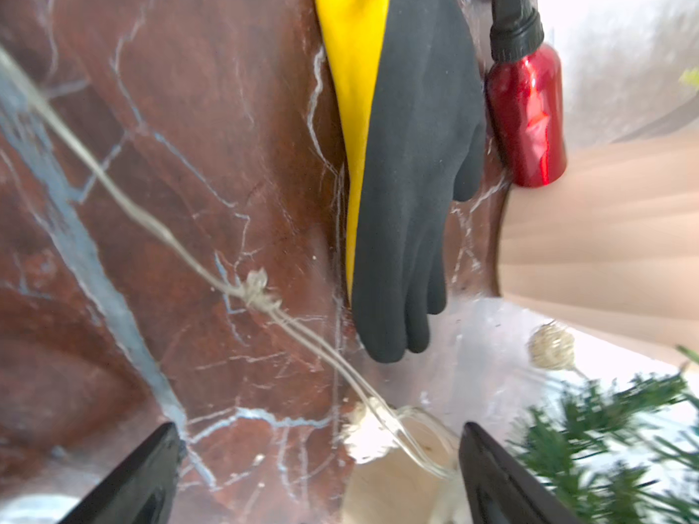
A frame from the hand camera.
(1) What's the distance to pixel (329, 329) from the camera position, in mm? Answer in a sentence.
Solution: The camera sees pixel (329, 329) at a depth of 165 mm.
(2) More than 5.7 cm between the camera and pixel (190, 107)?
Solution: yes
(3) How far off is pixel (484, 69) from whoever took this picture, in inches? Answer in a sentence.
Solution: From the viewpoint of this photo, pixel (484, 69) is 10.1 in away.
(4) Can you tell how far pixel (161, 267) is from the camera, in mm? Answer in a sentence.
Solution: Measured from the camera, pixel (161, 267) is 96 mm away.
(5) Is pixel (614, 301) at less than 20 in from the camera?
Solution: yes
